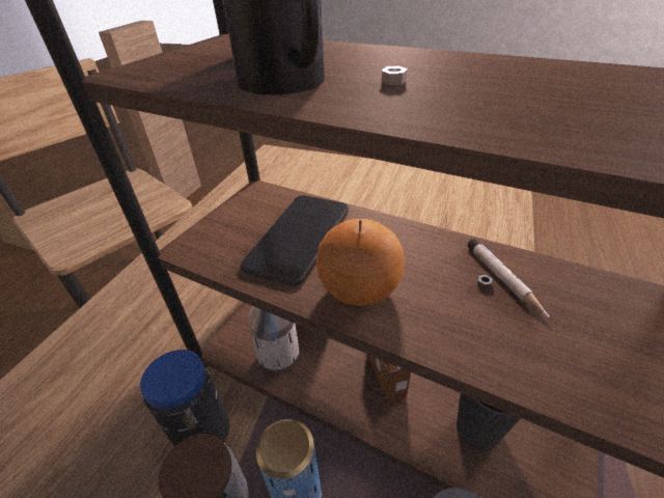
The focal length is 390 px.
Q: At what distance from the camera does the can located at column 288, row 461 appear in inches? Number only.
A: 13.4
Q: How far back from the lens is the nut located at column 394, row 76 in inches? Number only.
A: 10.9
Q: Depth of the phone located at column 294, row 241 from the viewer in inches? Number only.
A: 17.5
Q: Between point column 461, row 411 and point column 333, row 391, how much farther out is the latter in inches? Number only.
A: 3.2
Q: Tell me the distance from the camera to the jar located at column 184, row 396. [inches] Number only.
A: 15.5
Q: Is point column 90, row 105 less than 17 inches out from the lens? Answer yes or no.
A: Yes
